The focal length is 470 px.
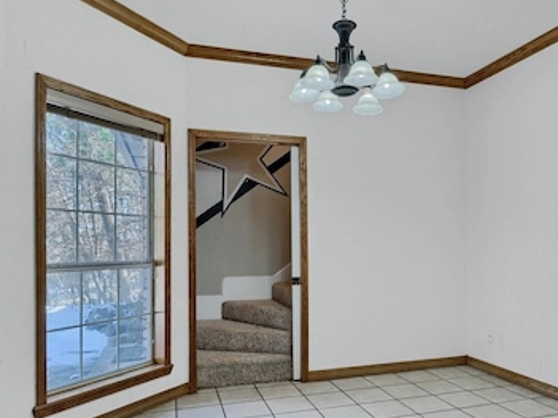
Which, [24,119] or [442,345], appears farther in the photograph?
[442,345]

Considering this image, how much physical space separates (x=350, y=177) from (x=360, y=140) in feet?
1.15

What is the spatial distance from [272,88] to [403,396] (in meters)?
2.77

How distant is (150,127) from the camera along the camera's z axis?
3.59 meters

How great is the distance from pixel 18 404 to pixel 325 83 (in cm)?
242

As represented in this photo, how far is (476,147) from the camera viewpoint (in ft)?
14.6

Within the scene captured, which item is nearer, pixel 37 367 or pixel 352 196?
pixel 37 367

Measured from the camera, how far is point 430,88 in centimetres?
456

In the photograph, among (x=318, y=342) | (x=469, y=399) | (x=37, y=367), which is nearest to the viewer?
(x=37, y=367)

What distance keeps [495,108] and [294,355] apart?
2858 mm

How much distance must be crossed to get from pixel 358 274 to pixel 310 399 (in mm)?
1208

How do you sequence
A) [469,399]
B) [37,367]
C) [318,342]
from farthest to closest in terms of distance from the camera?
[318,342]
[469,399]
[37,367]

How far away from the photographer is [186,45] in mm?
3928

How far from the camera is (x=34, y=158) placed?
9.29ft

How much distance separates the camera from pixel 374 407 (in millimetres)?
3331

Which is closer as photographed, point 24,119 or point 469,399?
point 24,119

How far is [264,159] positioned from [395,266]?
229 centimetres

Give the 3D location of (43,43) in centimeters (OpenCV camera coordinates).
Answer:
(-135, -94, 291)

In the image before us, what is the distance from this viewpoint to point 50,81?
2.90m

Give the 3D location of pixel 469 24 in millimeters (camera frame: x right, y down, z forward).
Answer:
(1424, -1355, 3525)

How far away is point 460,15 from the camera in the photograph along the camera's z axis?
3387mm

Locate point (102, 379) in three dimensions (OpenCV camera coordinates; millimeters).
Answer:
(-1175, 1149, 3160)

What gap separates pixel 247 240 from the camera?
570cm
